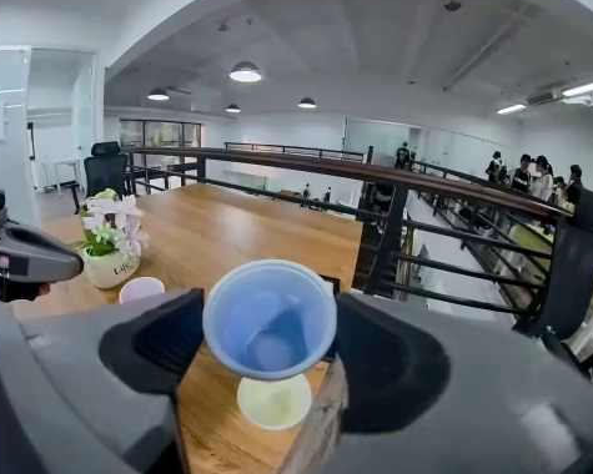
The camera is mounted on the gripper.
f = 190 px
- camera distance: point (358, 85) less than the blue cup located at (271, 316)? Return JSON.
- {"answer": false}
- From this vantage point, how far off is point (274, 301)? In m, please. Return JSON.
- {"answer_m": 0.115}
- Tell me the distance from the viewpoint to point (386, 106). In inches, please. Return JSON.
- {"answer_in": 173.9}
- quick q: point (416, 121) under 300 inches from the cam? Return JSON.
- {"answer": true}
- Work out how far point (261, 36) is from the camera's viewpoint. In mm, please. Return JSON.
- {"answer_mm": 2457}
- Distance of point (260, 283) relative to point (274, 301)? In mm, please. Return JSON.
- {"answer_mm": 14}
